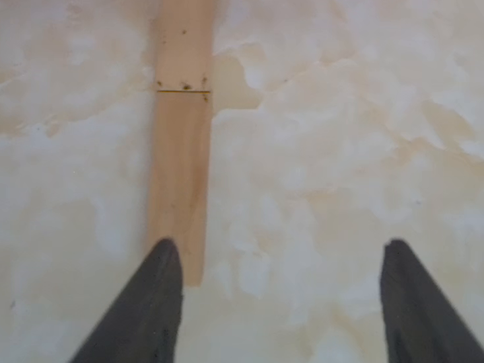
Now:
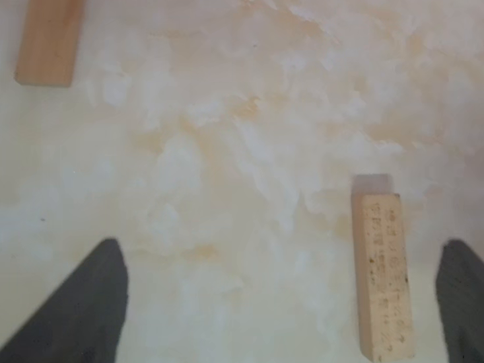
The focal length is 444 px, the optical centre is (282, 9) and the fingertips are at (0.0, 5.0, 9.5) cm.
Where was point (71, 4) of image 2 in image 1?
[196, 182]
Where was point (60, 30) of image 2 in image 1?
[186, 217]
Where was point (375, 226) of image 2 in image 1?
out of view
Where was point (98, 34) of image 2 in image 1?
[228, 203]
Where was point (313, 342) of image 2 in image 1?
out of view
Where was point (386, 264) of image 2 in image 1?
out of view
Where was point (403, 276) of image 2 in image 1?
out of view
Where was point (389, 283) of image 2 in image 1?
out of view
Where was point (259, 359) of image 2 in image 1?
out of view
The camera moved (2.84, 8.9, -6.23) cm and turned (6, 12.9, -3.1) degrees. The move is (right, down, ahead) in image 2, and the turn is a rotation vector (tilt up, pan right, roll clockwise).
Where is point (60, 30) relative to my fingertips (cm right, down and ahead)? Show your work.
Match in image 1: (186, 217)
Lens distortion: small
Without the rotation = (186, 217) rotated by (-6, -12.9, 3.1) degrees = (50, 289)
Parallax in y = 289 - 30 = 259 px
Pixels from centre = 289 - 9 = 280 px
Depth = (focal length * move down - pixels from centre * move ahead) / parallax = (444 * 8.9 - 280 * (-6.23)) / 259 = (3951.6 - (-1744.4)) / 259 = 5696 / 259 = 22.0 cm
Right of the camera = (x - centre x) * depth / focal length = (60 - 282) * 22.0 / 444 = -11.0 cm
Down from the camera = (y - centre y) * depth / focal length = (30 - 9) * 22.0 / 444 = 1.0 cm
Offset = (right, down, depth) - fingertips = (-11.0, 1.0, 22.0) - (0.0, 5.0, 9.5) = (-11.0, -4.0, 12.5) cm
If I closed now, would that point be between the fingertips? no
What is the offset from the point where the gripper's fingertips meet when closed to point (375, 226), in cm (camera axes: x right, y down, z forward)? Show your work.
Match in image 1: out of view, so can't triangulate
Depth by eye: about 24.8 cm
Right of the camera: about 5.2 cm
Down from the camera: about 11.3 cm
Offset = (right, down, depth) - fingertips = (5.2, 11.3, 24.8) - (0.0, 5.0, 9.5) = (5.2, 6.3, 15.3) cm
If I closed now, would that point be between the fingertips? no
